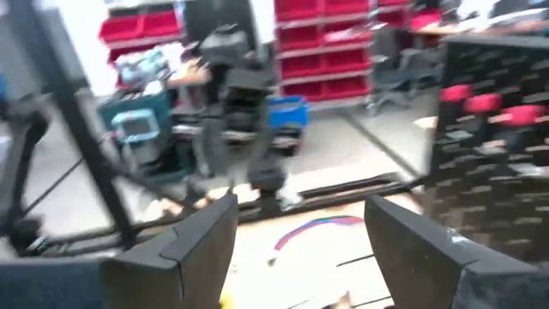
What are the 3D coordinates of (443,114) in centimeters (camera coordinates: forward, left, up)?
(27.7, -16.9, 4.2)

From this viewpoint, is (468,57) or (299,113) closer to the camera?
(468,57)

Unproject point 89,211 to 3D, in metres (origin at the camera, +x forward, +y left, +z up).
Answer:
(2.462, 1.671, -0.498)

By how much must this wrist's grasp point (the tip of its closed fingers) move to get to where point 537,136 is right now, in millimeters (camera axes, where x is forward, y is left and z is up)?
(80, -170, 32)

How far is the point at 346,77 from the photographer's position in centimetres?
359.7

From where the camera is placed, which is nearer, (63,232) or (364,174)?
(364,174)

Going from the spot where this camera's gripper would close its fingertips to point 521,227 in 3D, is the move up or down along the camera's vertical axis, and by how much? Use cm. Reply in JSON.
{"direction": "down", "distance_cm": 3.5}

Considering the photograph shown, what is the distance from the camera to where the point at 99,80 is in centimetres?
448.6

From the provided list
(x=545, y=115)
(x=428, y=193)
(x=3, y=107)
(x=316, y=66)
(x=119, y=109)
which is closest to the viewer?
(x=545, y=115)

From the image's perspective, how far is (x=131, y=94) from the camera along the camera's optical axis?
228.1 centimetres

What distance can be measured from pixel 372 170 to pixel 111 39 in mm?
3776

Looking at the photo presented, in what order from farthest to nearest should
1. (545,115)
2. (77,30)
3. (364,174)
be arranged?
(77,30)
(364,174)
(545,115)

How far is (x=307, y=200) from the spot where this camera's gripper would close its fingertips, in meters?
0.66

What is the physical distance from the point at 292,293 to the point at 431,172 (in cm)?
34.8

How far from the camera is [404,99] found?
3928mm

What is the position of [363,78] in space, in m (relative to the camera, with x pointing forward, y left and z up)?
(3.638, -1.154, 1.021)

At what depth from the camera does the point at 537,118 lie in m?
0.19

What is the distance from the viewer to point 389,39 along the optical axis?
369.7 cm

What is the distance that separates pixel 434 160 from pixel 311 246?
38.3 centimetres

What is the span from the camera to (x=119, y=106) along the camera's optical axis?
7.247 feet

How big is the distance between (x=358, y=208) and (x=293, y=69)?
3006 mm

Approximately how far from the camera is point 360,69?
3519 millimetres

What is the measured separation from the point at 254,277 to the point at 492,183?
1.522 feet

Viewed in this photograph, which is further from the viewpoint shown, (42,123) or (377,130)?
(377,130)

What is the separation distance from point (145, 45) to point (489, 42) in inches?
154.93

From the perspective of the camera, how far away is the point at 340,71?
3.50 metres

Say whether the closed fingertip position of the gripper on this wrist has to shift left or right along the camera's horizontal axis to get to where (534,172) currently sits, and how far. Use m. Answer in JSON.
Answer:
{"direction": "right", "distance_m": 0.171}
